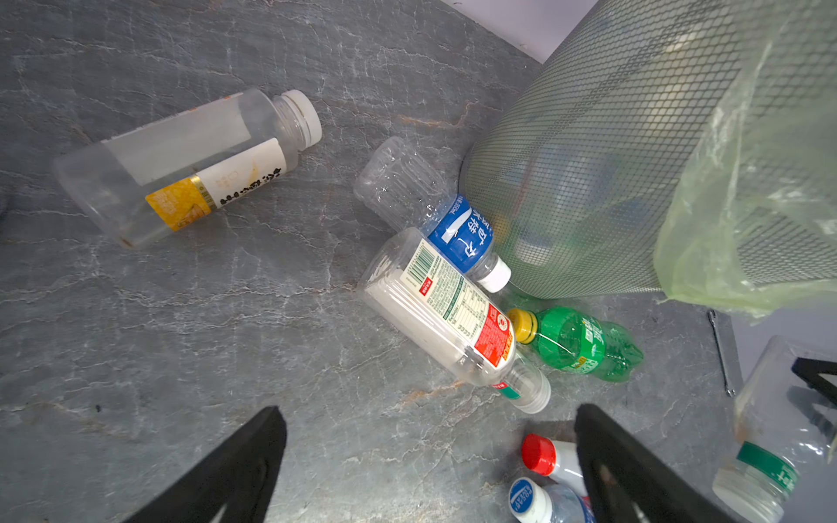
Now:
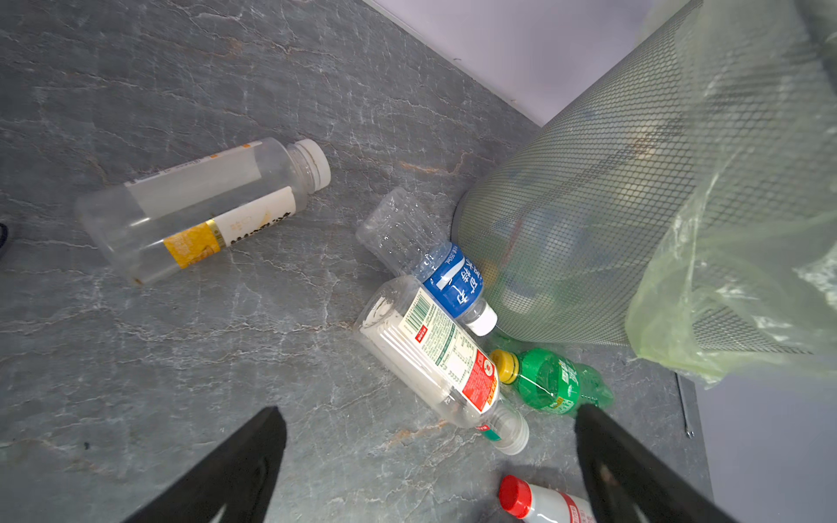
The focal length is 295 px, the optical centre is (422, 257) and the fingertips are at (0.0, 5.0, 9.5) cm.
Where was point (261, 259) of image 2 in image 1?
[257, 222]
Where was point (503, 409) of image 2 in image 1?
[523, 368]
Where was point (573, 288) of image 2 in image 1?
[593, 226]
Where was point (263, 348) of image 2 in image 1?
[266, 311]
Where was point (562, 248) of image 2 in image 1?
[576, 185]
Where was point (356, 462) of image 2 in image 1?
[370, 422]
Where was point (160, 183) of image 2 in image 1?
[138, 139]
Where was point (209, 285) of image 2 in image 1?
[206, 250]
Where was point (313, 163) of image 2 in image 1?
[300, 114]
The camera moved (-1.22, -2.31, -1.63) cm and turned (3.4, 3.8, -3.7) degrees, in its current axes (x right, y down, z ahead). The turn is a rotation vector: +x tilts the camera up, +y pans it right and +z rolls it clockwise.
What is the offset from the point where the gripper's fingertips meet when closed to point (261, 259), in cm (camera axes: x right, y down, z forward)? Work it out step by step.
In image 1: (257, 222)
Lens distortion: small, but non-square pixels can throw off triangulation
Estimated depth ≈ 24.8 cm
Right of the camera = (x − centre x) × depth ÷ focal length = (261 − 422) × 24.8 ÷ 295 = -13.5 cm
Down from the camera = (y − centre y) × depth ÷ focal length = (259 − 257) × 24.8 ÷ 295 = 0.2 cm
From the fingertips = (right, down, depth) − fingertips = (-13.5, 0.2, 24.8) − (0.0, 5.0, 9.5) = (-13.5, -4.8, 15.3) cm
Would the fingertips close on that exact spot? no
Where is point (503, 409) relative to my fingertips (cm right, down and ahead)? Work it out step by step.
In image 1: (523, 368)
Lens distortion: small, but non-square pixels can throw off triangulation
Estimated depth ≈ 29.2 cm
Right of the camera ≈ 8.1 cm
Down from the camera ≈ 14.1 cm
From the fingertips = (right, down, depth) − fingertips = (8.1, 14.1, 29.2) − (0.0, 5.0, 9.5) = (8.1, 9.1, 19.7) cm
Would the fingertips close on that exact spot? no
